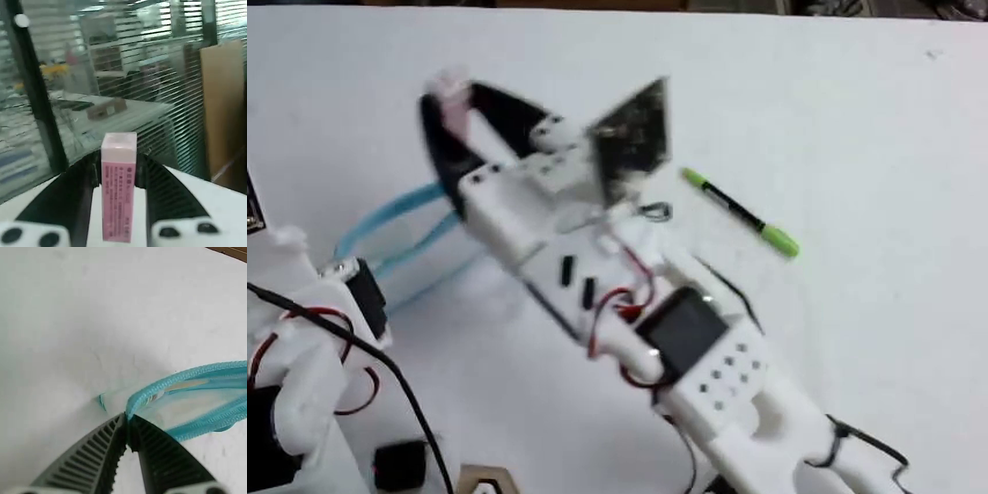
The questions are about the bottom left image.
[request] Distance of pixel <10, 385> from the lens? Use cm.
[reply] 33.3
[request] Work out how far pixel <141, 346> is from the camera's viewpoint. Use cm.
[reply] 36.8
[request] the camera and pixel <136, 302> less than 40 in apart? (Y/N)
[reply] Y
